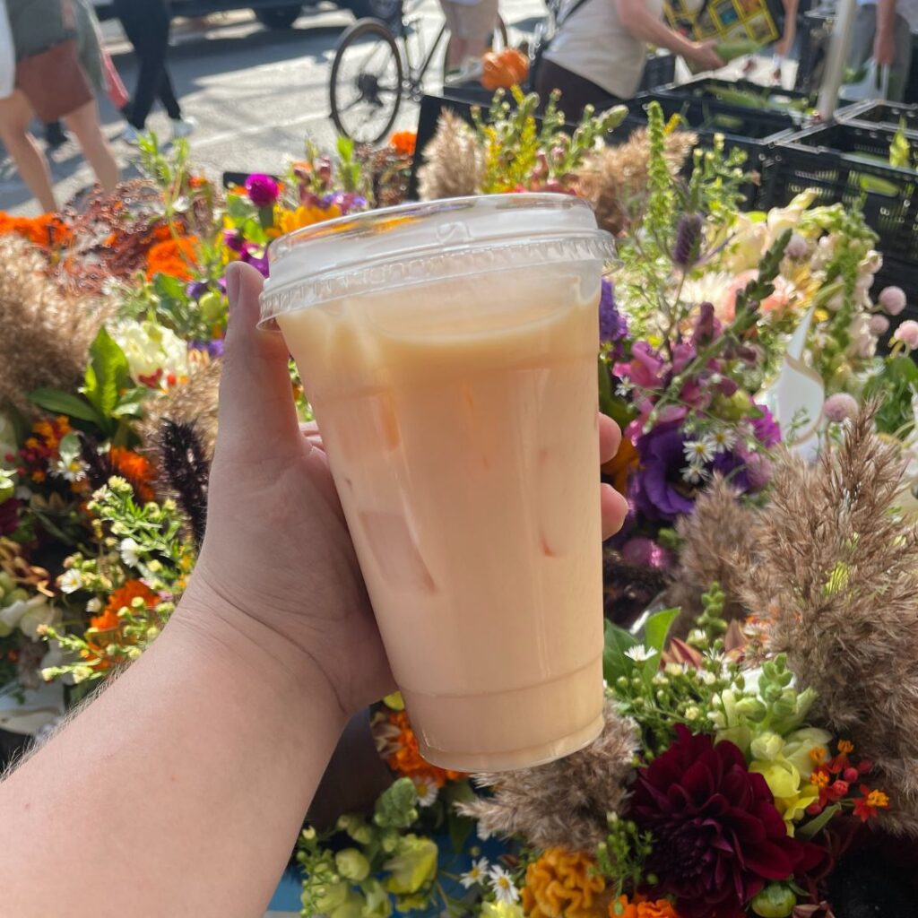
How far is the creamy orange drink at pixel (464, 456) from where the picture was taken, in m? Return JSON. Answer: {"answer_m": 0.360}
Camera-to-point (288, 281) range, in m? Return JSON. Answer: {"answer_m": 0.367}
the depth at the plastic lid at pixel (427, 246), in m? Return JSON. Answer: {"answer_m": 0.351}
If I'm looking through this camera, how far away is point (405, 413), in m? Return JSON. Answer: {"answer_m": 0.359}
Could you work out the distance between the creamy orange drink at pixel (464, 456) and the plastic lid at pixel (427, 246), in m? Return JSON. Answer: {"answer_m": 0.059}
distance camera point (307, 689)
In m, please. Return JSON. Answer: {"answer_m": 0.434}
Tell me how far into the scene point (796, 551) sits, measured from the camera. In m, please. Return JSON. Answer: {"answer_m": 0.383}
